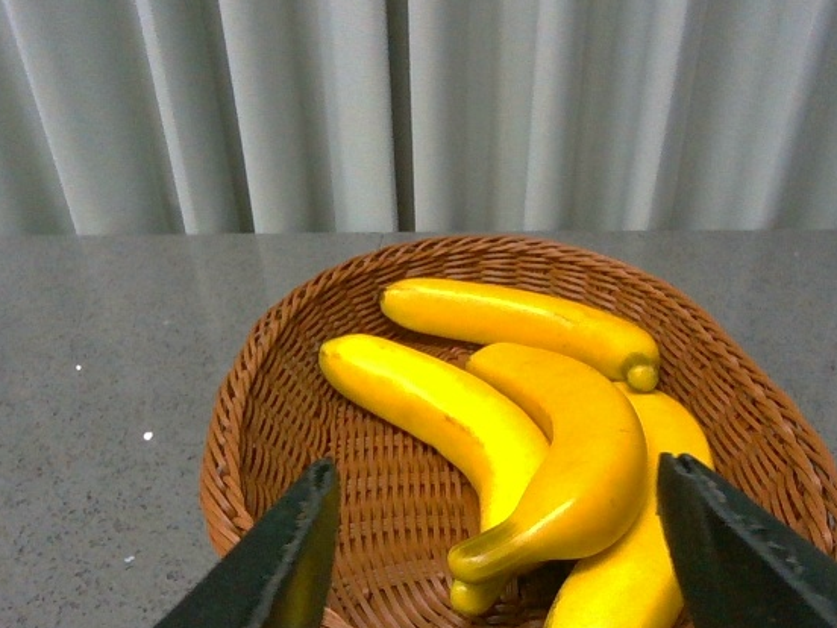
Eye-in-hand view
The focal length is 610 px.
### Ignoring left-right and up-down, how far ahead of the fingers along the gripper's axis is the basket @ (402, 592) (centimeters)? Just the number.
8.7

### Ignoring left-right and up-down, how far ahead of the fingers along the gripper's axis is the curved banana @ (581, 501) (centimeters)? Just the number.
8.2

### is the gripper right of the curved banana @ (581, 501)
No.

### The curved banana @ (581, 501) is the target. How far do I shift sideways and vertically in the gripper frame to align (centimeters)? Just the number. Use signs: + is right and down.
4.7, 9.0

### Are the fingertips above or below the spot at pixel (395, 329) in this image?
Below.

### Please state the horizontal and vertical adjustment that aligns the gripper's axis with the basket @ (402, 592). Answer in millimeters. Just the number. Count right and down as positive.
-19, 148

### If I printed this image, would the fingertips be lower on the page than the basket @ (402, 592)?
No.

